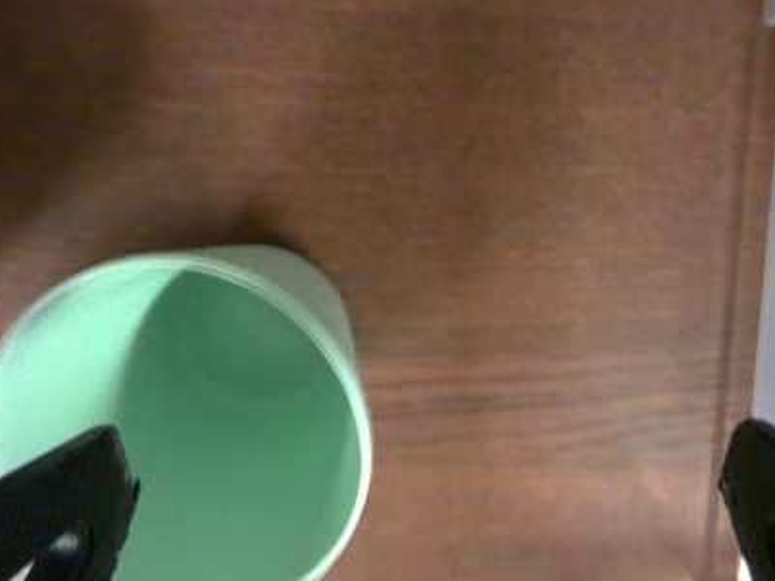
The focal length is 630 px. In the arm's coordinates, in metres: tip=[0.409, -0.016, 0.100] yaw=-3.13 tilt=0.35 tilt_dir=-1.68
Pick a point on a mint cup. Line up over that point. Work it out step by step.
Mint cup: at (183, 347)
Spot straight below the gripper: (416, 303)
Offset right in the image ~ -0.075 m
Offset up in the image ~ -0.014 m
Image right, in the arm's axes = (cos(yaw), sin(yaw)) = (cos(-3.13), sin(-3.13)) = (-1.000, -0.012)
Image up, in the arm's axes = (-sin(yaw), cos(yaw)) = (0.012, -1.000)
Move = offset right * image right + offset up * image up = -0.075 * (-1.000, -0.012) + (-0.014) * (0.012, -1.000) = (0.075, 0.015) m
New position = tip + move = (0.409, -0.016) + (0.075, 0.015) = (0.484, -0.001) m
Length of the move = sqrt(0.075**2 + 0.015**2) = 0.076 m
Lined up to begin with (within 0.02 m)? 0.076 >= 0.02, so no
